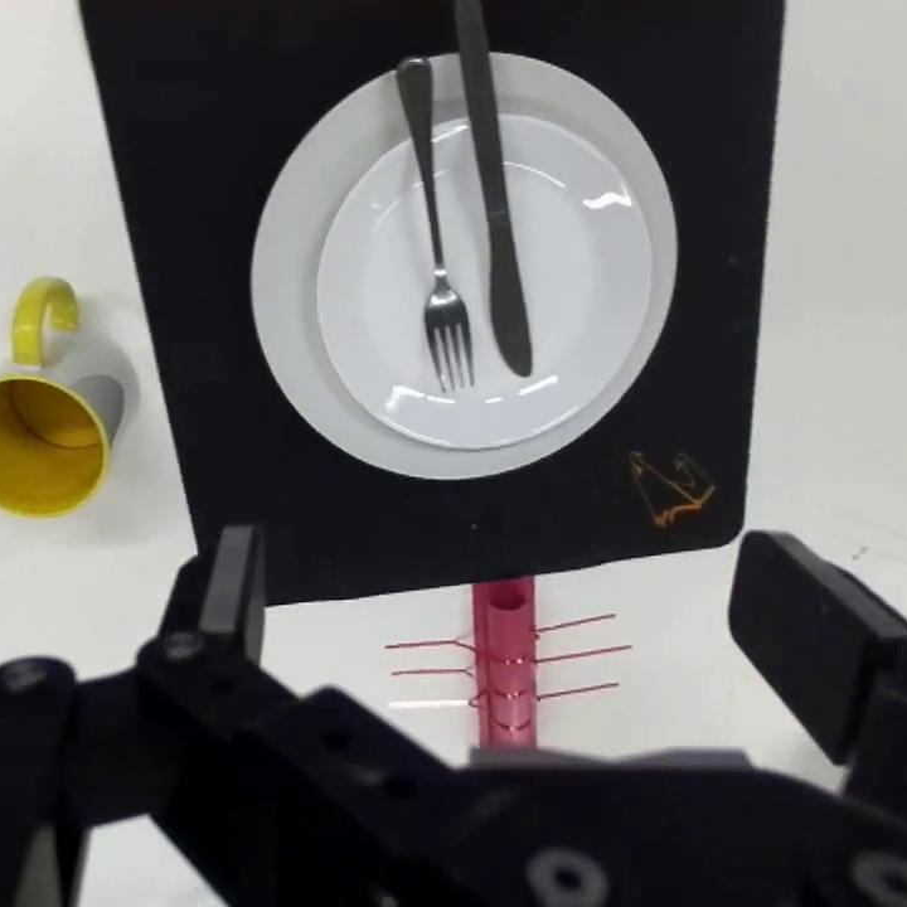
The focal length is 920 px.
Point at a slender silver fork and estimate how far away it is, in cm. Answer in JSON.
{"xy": [447, 331], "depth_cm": 53.2}
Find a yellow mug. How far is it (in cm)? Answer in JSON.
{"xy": [39, 417], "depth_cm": 55.0}
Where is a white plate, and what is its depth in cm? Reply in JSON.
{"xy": [543, 92], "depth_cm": 47.5}
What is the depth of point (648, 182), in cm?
49.3
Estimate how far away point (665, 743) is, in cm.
68.2
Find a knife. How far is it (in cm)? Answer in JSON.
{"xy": [509, 319], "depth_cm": 52.3}
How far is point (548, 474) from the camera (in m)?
0.58
